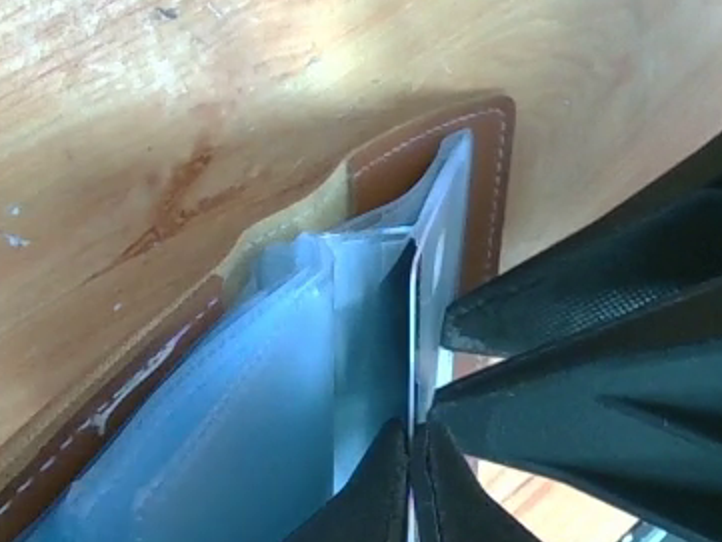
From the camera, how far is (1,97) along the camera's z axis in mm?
126

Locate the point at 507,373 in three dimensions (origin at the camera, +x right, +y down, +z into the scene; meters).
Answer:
(0.027, 0.019, 0.157)

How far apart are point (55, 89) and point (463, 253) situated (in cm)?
9.3

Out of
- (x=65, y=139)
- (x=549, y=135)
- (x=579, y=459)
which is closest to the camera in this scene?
(x=65, y=139)

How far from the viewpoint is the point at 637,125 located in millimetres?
212

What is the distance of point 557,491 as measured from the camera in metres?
0.257

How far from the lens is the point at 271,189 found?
15.7cm

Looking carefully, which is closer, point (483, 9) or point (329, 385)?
point (329, 385)

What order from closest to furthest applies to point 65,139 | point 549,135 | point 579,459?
point 65,139 → point 579,459 → point 549,135

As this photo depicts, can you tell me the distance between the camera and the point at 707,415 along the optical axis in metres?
0.146

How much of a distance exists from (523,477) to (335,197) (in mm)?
118

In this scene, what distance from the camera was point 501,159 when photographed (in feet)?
0.614

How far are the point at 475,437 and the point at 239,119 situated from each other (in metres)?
0.072

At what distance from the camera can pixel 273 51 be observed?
0.484 ft

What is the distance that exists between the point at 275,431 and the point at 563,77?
0.103 m

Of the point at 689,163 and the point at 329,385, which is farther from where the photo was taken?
the point at 689,163

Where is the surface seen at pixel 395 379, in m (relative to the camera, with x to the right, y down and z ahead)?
(0.006, 0.019, 0.154)

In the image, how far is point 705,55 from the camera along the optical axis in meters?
0.217

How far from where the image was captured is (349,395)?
0.148 m

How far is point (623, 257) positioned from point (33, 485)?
0.389 ft

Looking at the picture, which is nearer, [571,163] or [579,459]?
[579,459]

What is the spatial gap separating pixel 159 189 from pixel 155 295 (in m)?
0.019

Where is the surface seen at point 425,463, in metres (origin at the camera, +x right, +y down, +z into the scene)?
(0.009, 0.027, 0.118)
